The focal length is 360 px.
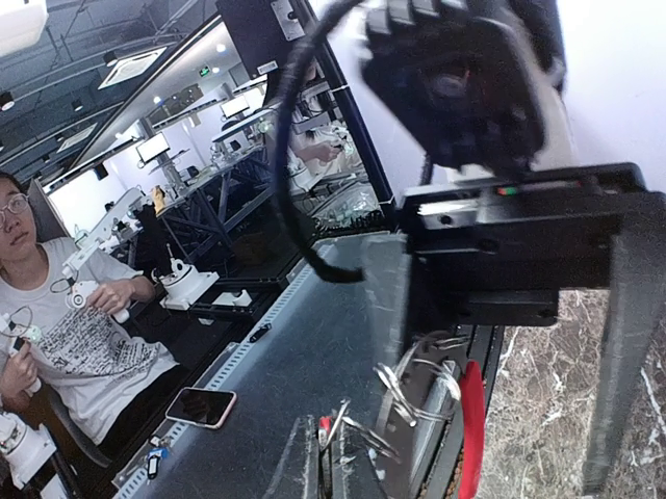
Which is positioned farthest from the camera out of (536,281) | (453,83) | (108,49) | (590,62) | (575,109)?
(108,49)

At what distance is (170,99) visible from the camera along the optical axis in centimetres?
410.9

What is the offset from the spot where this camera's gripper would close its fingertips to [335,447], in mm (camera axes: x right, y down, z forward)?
(3, -6, -19)

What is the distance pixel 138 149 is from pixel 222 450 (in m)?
3.179

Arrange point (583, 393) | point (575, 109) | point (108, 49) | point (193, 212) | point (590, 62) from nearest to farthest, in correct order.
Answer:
point (583, 393) < point (590, 62) < point (575, 109) < point (193, 212) < point (108, 49)

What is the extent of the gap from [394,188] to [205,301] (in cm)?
57.4

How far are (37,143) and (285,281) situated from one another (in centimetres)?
532.0

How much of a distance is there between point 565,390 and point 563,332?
3.74 inches

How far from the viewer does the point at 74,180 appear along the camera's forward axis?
9.064ft

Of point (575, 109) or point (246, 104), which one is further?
point (246, 104)

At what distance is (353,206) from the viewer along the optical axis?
1.016 m

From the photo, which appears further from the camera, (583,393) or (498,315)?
(583,393)

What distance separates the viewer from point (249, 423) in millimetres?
500

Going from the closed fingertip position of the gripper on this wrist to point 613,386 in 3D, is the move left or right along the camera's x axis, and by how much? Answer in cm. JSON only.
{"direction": "right", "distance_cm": 7.6}

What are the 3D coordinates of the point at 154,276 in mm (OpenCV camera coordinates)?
(-472, 71, 924)

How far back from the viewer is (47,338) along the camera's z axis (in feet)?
2.264

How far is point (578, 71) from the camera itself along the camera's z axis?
464 millimetres

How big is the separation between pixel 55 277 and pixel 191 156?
311.4 cm

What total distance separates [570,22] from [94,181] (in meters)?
3.648

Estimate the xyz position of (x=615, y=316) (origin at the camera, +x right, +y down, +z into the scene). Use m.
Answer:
(0.080, 0.018, 0.074)

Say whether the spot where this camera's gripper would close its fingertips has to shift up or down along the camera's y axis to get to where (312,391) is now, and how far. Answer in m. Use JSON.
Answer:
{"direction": "down", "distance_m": 0.161}

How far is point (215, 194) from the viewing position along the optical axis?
364.6cm

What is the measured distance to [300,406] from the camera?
0.492 meters

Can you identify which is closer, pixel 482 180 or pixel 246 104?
pixel 482 180

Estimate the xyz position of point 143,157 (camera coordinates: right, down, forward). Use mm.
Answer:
(-1671, -864, 2956)

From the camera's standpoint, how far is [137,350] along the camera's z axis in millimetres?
881

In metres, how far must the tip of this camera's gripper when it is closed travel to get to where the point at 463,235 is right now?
0.083
